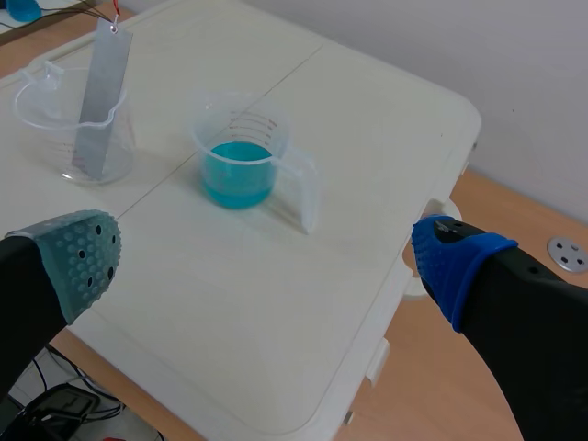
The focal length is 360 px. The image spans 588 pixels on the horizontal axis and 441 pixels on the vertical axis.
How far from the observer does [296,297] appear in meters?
0.328

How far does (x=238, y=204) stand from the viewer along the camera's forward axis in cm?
36.6

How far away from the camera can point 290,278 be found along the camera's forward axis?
1.110 ft

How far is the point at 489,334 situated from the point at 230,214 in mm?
312

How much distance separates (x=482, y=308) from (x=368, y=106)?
1.472ft

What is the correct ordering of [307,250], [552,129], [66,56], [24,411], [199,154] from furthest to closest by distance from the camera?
[552,129]
[66,56]
[24,411]
[307,250]
[199,154]

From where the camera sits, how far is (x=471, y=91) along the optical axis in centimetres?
65.4

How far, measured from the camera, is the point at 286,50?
1.803 feet

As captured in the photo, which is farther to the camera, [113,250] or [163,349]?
[163,349]

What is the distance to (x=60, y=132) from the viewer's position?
30.9cm

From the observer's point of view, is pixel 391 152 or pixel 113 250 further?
pixel 391 152

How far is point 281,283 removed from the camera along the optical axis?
33.5cm

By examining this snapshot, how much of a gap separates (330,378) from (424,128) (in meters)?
0.346

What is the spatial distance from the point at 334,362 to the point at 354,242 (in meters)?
0.122

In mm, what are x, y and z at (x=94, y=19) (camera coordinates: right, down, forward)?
(-538, -521, 930)

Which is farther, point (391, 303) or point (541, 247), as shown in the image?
point (541, 247)

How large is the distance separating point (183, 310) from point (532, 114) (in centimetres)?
65.8

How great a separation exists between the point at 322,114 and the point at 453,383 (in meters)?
0.426

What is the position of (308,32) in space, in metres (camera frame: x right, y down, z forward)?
(0.014, -0.305, 0.587)

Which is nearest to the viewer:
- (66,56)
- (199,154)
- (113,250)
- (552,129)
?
(113,250)

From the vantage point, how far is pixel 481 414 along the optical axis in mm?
496

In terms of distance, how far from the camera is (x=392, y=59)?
0.689 metres

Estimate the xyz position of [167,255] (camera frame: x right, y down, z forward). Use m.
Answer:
(-0.124, 0.035, 0.338)
